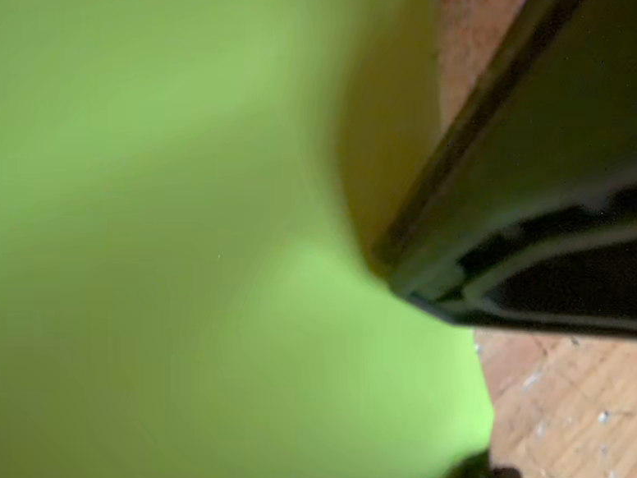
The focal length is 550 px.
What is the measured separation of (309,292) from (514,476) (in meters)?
0.044

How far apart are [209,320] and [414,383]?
3.2cm

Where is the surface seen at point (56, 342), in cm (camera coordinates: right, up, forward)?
(-2.7, -1.0, 7.2)

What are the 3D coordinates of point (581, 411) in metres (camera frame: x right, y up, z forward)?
(0.052, -0.033, 0.103)

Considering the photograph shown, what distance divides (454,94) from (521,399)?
53mm

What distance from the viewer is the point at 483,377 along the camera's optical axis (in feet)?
0.306

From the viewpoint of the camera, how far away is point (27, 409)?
0.238 ft

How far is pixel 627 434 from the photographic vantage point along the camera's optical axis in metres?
0.108

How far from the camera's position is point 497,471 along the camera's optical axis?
0.293 ft

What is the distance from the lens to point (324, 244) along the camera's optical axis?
79 millimetres

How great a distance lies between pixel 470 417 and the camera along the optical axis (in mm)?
93

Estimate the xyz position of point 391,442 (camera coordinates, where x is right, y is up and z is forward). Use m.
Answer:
(0.012, -0.029, 0.088)

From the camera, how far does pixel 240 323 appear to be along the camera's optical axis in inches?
3.06

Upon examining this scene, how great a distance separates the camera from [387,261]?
8.2cm

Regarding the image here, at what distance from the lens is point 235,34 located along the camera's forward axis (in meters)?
0.072

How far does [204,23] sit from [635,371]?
10.1 centimetres
